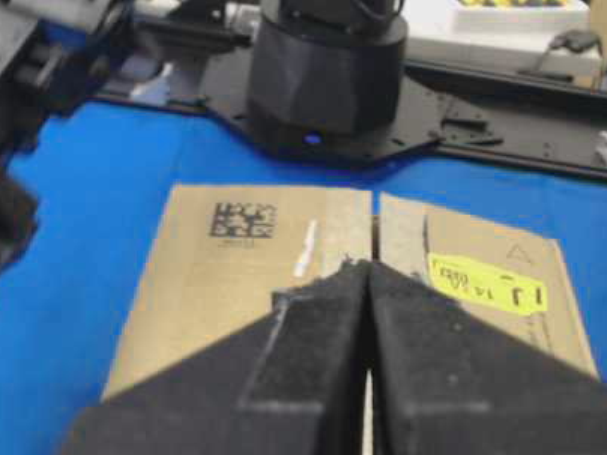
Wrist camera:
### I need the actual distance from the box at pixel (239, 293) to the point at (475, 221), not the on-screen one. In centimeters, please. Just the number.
14.6

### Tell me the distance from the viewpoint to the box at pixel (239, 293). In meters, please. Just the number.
0.436

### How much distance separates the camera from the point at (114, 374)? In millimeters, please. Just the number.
385

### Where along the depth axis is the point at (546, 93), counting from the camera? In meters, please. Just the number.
0.944

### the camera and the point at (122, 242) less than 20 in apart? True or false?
False.

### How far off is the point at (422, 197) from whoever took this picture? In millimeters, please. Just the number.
758

